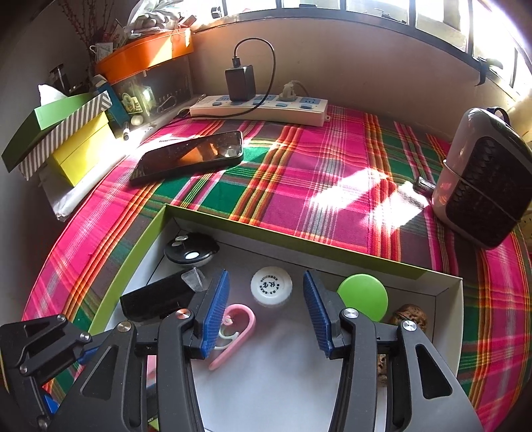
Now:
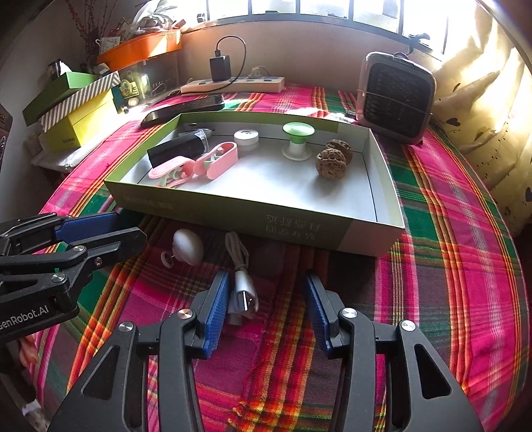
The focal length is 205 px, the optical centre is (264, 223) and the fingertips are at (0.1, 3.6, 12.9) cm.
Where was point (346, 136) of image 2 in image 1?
[425, 283]
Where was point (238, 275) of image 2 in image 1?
out of view
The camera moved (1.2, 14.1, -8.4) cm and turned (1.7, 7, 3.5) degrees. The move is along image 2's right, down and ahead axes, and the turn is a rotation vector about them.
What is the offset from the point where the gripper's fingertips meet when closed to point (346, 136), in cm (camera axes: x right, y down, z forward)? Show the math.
Same point in image 1: (425, 283)
Lens distortion: too large to triangulate
Depth ≈ 20.8 cm
Right of the camera ≈ 9.4 cm
Down from the camera ≈ -9.9 cm
Offset = (right, down, depth) - fingertips = (9.4, -9.9, 20.8) - (0.1, 3.6, 12.9) = (9.3, -13.5, 7.9) cm
If I closed now, would that point be between the fingertips? no
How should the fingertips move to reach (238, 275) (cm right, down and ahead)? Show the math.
Same point in image 1: out of view, so can't triangulate
Depth ≈ 11.9 cm
Right of the camera = (x - centre x) * depth / focal length = (238 - 264) * 11.9 / 205 = -1.5 cm
Down from the camera = (y - centre y) * depth / focal length = (275 - 223) * 11.9 / 205 = 3.0 cm
Offset = (right, down, depth) - fingertips = (-1.5, 3.0, 11.9) - (0.1, 3.6, 12.9) = (-1.6, -0.6, -1.0) cm
If I closed now, would that point be between the fingertips? yes
